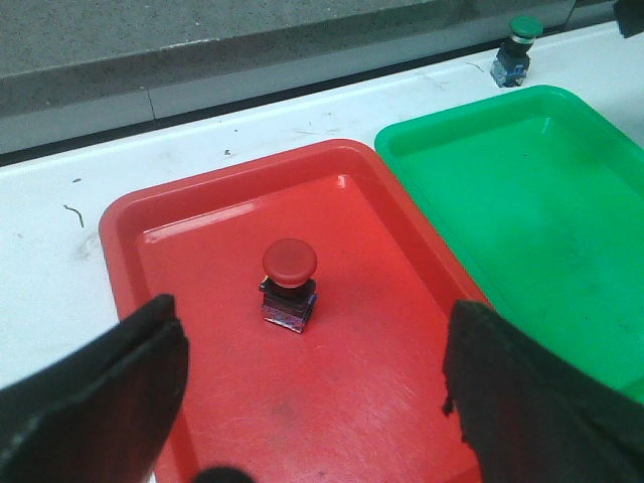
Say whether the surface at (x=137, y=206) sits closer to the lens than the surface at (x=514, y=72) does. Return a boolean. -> true
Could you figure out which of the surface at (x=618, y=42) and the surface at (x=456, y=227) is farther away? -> surface at (x=618, y=42)
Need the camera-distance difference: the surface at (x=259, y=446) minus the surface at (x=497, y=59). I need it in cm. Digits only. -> -28.6
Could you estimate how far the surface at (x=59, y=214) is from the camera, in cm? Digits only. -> 45.3
